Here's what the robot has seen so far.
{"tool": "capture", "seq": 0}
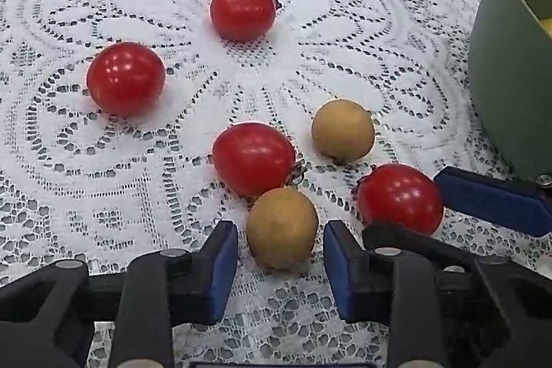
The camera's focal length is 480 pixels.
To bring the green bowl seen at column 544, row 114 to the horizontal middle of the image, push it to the left.
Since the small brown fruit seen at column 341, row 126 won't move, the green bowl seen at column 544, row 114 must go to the left in the image to meet it.
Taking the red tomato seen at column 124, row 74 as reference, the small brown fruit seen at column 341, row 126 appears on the right side in the photo.
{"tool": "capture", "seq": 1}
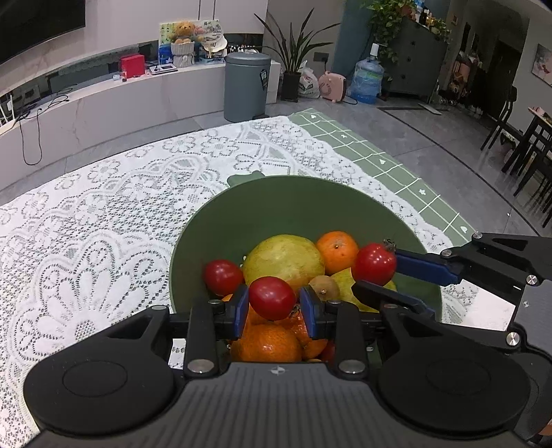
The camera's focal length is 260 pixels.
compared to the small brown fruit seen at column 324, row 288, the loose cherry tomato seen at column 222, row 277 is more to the left in this shot.
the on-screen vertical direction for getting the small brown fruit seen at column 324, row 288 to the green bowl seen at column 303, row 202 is up
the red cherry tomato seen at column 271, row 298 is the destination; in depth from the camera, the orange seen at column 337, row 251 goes closer
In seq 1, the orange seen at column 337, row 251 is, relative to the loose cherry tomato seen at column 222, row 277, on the right.
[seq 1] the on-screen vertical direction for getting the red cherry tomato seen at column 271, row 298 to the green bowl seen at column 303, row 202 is up
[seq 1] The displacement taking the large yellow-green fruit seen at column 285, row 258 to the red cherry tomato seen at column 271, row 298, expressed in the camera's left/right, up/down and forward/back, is 0.009 m left, 0.018 m down and 0.049 m back.
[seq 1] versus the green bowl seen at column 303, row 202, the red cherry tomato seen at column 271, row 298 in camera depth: closer
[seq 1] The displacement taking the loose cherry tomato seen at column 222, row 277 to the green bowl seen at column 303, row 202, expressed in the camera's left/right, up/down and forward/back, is 0.067 m right, 0.063 m up and 0.044 m forward.
